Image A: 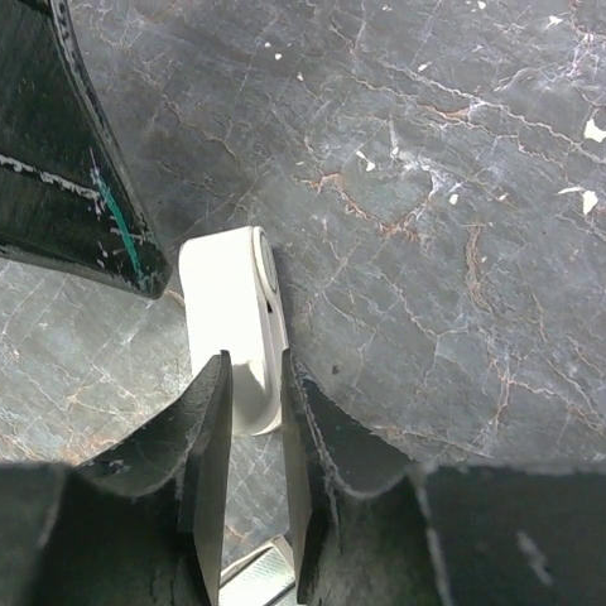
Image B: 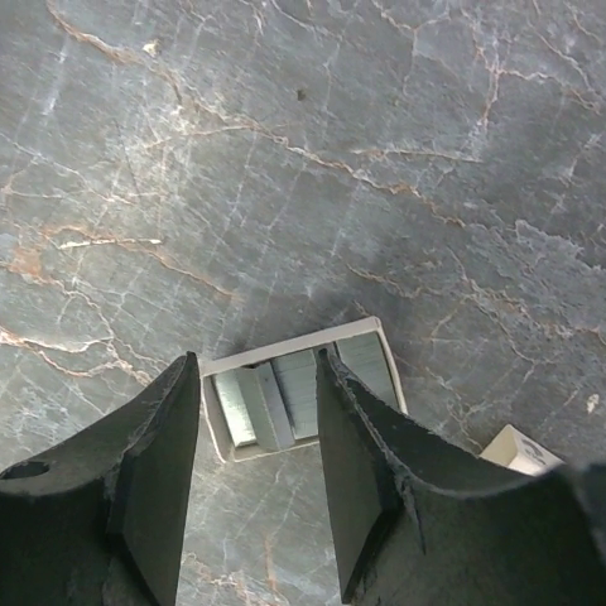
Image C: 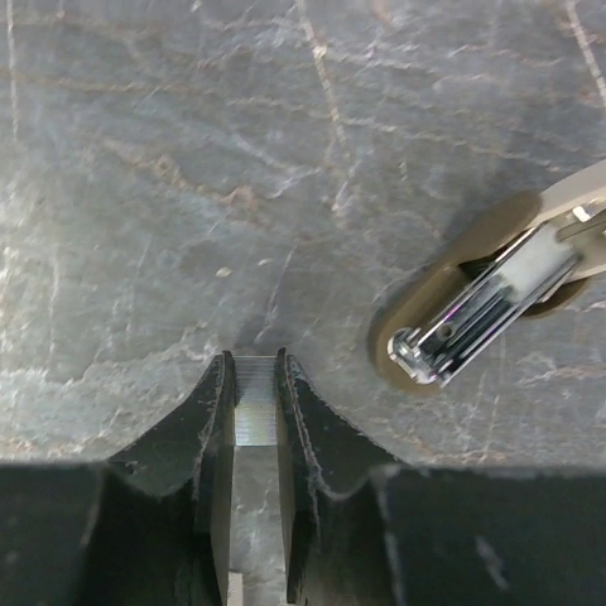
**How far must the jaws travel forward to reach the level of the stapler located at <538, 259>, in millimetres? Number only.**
20

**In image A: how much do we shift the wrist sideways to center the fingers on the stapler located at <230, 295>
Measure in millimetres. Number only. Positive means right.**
-8

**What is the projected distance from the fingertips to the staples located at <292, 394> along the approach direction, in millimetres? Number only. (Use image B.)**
6

